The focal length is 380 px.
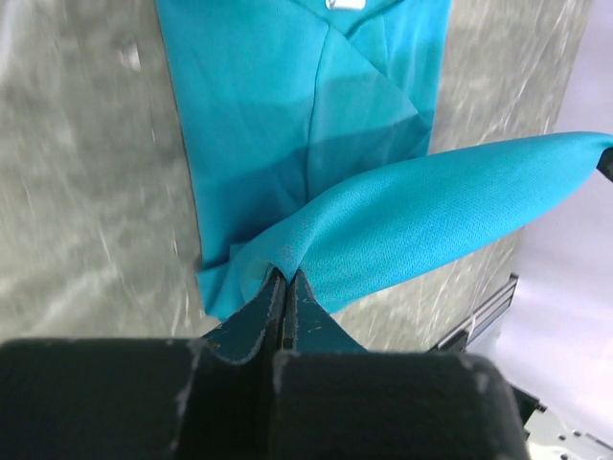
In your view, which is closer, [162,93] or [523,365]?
[162,93]

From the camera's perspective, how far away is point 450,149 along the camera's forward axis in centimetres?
38.5

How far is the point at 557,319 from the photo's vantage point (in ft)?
2.270

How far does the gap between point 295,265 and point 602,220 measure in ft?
2.118

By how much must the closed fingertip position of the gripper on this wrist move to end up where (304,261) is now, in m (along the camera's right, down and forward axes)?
(0.005, -0.006, 0.007)

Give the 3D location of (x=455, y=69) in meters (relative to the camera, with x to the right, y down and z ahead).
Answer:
(0.137, -0.149, 0.340)

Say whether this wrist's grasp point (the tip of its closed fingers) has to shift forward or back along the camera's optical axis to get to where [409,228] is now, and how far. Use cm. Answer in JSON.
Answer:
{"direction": "forward", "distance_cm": 2.4}

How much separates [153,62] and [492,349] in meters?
0.851

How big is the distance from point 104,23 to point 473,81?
1.094 ft

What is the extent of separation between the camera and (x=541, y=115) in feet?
1.688

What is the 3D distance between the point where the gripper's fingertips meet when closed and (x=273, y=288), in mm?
31

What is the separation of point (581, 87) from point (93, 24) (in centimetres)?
63.3

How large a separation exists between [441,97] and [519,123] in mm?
200

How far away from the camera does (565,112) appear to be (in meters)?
0.561

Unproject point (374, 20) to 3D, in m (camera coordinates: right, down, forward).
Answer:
(0.047, -0.142, 0.250)

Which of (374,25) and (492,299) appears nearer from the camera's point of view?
(374,25)

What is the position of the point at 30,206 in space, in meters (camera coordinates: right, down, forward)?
(-0.123, -0.012, 0.166)

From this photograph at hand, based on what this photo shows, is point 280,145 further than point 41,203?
Yes

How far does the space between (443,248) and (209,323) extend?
0.165 metres

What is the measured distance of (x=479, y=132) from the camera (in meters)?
0.413

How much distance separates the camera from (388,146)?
30.0 centimetres

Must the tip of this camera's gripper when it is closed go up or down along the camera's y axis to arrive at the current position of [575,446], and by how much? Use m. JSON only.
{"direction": "down", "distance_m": 0.230}

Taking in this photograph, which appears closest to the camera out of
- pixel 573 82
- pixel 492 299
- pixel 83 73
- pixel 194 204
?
pixel 83 73

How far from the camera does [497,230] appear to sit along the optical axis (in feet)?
0.645

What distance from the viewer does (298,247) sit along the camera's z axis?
14.5 cm

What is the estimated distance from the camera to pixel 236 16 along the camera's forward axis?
0.190 meters

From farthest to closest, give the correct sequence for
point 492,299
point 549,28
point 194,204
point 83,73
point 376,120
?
point 492,299, point 549,28, point 376,120, point 194,204, point 83,73
